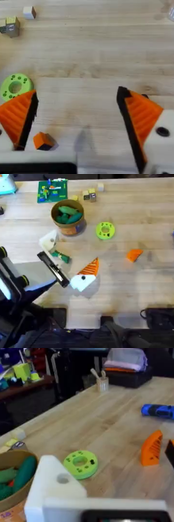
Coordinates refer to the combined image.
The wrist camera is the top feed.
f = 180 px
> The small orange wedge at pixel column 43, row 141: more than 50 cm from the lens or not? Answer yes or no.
no
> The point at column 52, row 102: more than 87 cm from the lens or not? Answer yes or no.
no
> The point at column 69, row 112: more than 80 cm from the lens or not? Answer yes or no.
no
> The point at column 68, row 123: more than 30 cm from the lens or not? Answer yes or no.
yes
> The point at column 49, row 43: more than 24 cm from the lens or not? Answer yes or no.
yes
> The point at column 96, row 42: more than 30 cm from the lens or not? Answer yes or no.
yes
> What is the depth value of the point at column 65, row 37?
roughly 57.1 cm
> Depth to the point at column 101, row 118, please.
roughly 46.0 cm
